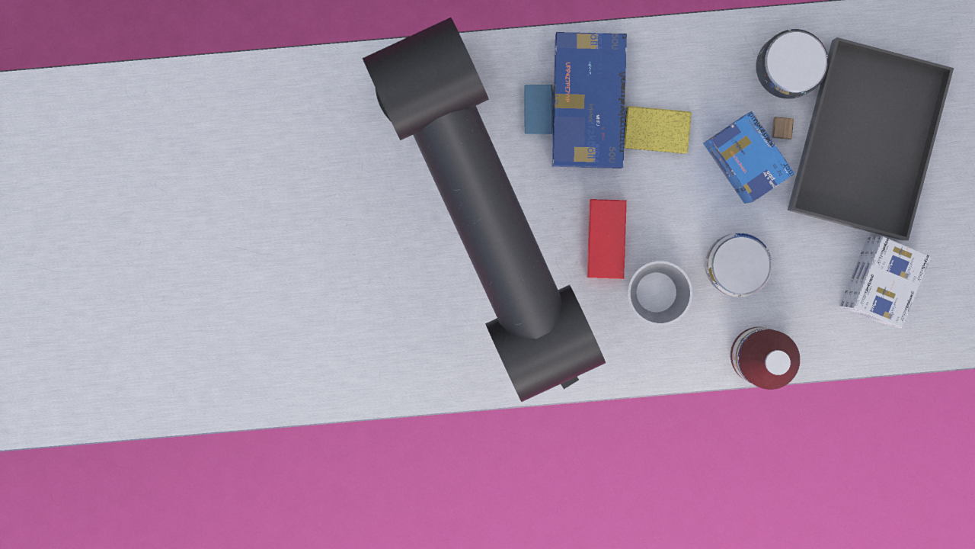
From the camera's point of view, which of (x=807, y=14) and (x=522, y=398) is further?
(x=807, y=14)

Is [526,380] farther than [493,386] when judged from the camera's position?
No

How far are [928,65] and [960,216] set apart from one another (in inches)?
8.29

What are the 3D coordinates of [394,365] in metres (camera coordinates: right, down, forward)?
(-0.123, 0.121, 4.437)

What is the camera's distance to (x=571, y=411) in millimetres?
5049

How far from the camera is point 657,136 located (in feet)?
14.466

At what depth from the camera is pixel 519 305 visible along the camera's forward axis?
3.913m

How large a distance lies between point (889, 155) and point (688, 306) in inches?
13.89

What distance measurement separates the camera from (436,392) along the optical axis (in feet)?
14.558

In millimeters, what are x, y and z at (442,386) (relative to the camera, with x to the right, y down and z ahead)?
(-60, 149, 4437)

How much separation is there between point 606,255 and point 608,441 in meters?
0.718

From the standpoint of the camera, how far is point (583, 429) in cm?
505.0

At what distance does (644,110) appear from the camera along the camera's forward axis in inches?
173.58

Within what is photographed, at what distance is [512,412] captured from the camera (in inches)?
198.80

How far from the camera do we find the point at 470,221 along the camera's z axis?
3.857 metres

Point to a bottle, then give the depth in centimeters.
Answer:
(765, 357), 416.6 centimeters

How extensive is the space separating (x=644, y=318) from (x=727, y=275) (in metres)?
0.122

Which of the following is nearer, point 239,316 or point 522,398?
point 522,398
